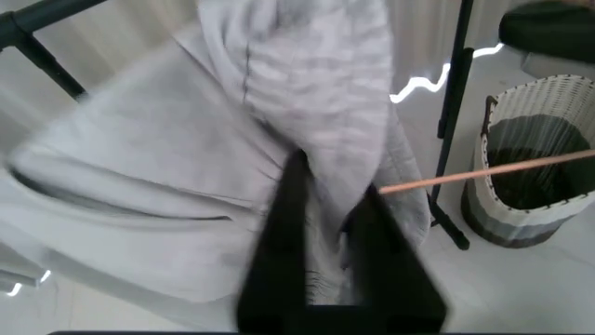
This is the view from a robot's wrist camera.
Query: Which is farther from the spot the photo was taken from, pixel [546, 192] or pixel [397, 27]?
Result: Pixel [397, 27]
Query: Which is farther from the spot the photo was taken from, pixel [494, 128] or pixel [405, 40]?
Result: Pixel [405, 40]
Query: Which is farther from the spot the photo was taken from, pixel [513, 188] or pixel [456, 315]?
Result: Pixel [513, 188]
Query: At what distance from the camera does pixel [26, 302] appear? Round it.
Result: 1.5 meters
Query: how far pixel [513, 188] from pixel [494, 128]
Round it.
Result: 0.3 meters
